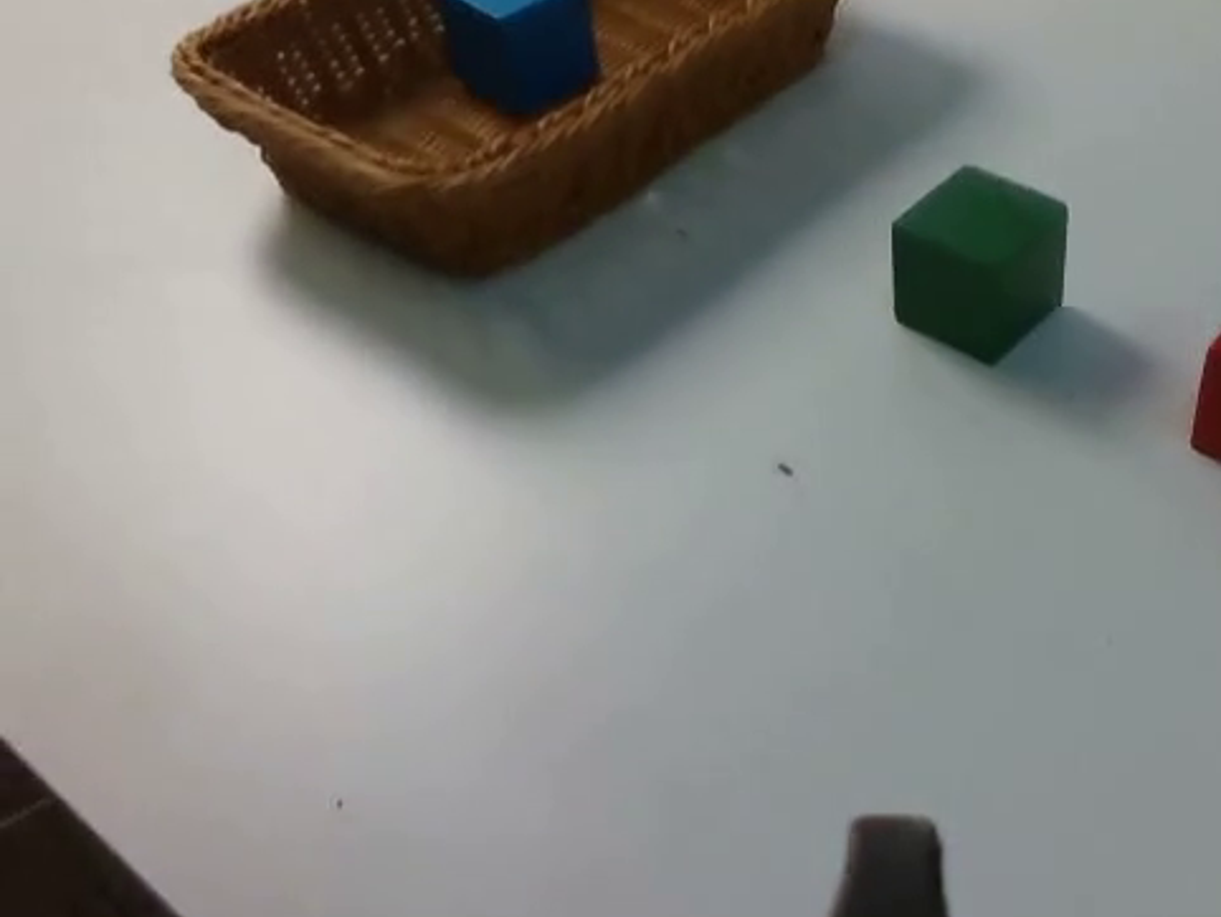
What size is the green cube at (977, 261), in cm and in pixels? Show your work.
Physical span ≈ 6.7 cm
Edge pixels: (940, 343), (1013, 184)
Span in the image = √((1013 - 940)² + (343 - 184)²) = 175 px
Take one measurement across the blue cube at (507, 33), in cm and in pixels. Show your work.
Physical span ≈ 7.0 cm
Edge pixels: (446, 45), (590, 17)
Span in the image = √((590 - 446)² + (45 - 17)²) = 147 px
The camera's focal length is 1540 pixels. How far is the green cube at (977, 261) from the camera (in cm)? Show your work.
Distance from the camera = focal length · physical span / span in the image = 1540 · 6.7 / 175 = 59.0 cm
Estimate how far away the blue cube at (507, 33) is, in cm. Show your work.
Distance from the camera = focal length · physical span / span in the image = 1540 · 7.0 / 147 = 73.3 cm
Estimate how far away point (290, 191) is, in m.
0.707
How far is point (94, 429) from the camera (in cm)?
60.7
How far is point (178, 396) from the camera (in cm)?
61.9
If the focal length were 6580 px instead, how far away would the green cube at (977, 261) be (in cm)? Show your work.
Distance from the camera = focal length · physical span / span in the image = 6580 · 6.7 / 175 = 251.9 cm
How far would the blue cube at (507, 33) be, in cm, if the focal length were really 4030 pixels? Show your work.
Distance from the camera = focal length · physical span / span in the image = 4030 · 7.0 / 147 = 191.9 cm
